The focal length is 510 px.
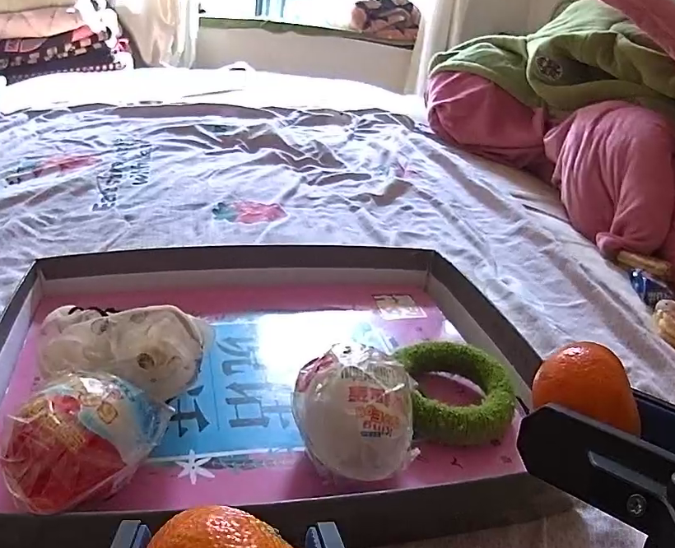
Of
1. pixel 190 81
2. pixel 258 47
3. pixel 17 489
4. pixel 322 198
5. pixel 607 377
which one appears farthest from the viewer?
pixel 258 47

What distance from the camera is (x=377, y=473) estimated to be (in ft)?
0.619

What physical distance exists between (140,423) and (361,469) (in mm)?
89

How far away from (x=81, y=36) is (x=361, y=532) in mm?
1927

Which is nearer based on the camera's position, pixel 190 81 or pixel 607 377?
pixel 607 377

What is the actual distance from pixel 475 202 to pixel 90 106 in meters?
0.709

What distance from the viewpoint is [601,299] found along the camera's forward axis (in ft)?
1.478

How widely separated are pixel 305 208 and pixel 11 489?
16.69 inches

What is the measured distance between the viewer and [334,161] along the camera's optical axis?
0.694 metres

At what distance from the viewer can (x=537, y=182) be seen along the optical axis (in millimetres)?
909

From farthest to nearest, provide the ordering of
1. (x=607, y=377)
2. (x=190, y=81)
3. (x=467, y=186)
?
(x=190, y=81) → (x=467, y=186) → (x=607, y=377)

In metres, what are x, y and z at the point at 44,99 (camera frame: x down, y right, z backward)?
(-0.432, -0.615, -0.965)

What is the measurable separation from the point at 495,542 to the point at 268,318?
196 mm

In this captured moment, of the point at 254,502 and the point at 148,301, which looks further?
the point at 148,301

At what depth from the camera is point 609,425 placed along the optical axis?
4.22 inches

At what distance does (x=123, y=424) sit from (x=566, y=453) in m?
0.151

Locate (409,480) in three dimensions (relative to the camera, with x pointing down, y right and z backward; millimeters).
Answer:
(92, 36, -219)

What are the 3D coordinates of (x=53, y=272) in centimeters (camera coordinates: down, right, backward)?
(-0.9, -19.6, -31.9)

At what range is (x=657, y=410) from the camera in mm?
130

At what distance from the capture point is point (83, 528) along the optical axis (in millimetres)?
142

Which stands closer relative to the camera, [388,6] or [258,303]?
[258,303]

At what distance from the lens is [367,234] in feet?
1.645

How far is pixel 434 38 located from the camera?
109.14 inches
